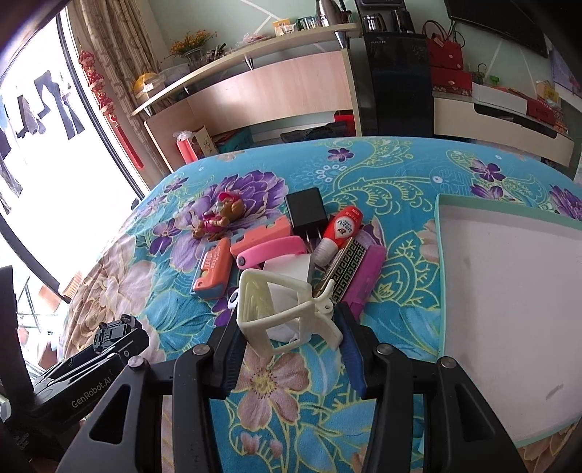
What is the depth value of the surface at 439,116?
851 mm from the camera.
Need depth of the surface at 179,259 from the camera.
It's about 277 mm away.
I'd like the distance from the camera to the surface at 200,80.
Approximately 1276 mm.
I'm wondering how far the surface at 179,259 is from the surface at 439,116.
Looks like 1345 mm.
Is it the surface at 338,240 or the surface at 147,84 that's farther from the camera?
It's the surface at 147,84.
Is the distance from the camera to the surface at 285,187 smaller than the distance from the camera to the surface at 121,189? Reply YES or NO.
YES
